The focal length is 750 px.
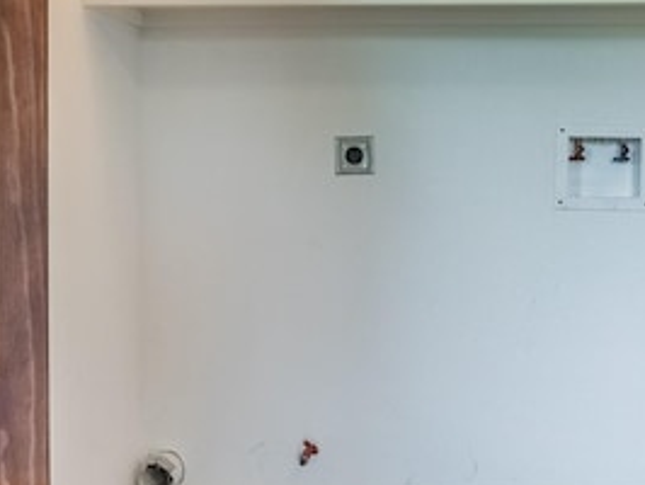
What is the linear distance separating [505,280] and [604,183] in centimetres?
42

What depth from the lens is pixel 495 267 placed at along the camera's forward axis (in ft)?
7.32

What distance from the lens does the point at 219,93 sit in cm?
230

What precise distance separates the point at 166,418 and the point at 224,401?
7.0 inches

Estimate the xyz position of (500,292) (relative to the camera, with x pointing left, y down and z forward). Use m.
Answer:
(-0.54, 0.15, 2.24)

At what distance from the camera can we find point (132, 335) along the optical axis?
240 cm

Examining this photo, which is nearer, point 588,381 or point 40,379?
point 40,379

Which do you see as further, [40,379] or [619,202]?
[619,202]

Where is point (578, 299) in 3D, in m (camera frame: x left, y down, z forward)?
(-0.76, 0.17, 2.20)

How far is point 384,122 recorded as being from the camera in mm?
2226

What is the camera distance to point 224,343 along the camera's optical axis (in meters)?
2.40

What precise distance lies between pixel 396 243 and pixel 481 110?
472 mm

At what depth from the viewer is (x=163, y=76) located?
2.32m

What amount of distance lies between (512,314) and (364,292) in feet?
1.46

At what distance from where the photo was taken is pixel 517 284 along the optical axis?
2.23 m

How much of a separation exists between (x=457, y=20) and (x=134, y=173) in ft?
3.42

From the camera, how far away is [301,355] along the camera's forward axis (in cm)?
237

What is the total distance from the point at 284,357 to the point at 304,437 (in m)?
0.24

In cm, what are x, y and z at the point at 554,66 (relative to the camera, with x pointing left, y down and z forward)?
(-68, -52, 210)

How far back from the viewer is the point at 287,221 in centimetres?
233
